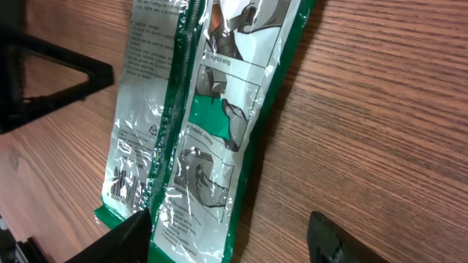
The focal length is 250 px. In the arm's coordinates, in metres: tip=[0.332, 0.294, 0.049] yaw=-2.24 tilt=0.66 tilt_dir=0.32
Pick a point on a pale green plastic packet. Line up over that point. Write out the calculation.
Pale green plastic packet: pixel (201, 81)
Where the gripper would land: (286, 184)
Error right in the image ≈ -0.052 m
Error up in the image ≈ 0.059 m
Image right, in the arm's axes = (cos(yaw), sin(yaw)) = (cos(-2.24), sin(-2.24)) = (-0.620, -0.784)
Image up, in the arm's axes = (-sin(yaw), cos(yaw)) = (0.784, -0.620)
Move = error right × image right + error up × image up = -0.052 × (-0.620, -0.784) + 0.059 × (0.784, -0.620) = (0.078, 0.004) m
New position = tip + move = (0.332, 0.294) + (0.078, 0.004) = (0.410, 0.298) m
Distance to move = √(0.078² + 0.004²) = 0.078 m
Lined up before the move (within 0.02 m)? 0.078 ≥ 0.02, so no
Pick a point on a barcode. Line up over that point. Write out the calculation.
Barcode: pixel (126, 189)
Where the gripper would land: (286, 184)
Error right in the image ≈ -0.132 m
Error up in the image ≈ -0.025 m
Image right, in the arm's axes = (cos(yaw), sin(yaw)) = (cos(-2.24), sin(-2.24)) = (-0.620, -0.784)
Image up, in the arm's axes = (-sin(yaw), cos(yaw)) = (0.784, -0.620)
Move = error right × image right + error up × image up = -0.132 × (-0.620, -0.784) + (-0.025) × (0.784, -0.620) = (0.062, 0.119) m
New position = tip + move = (0.332, 0.294) + (0.062, 0.119) = (0.394, 0.413) m
Distance to move = √(0.062² + 0.119²) = 0.134 m
Lined up before the move (within 0.02 m)? 0.134 ≥ 0.02, so no
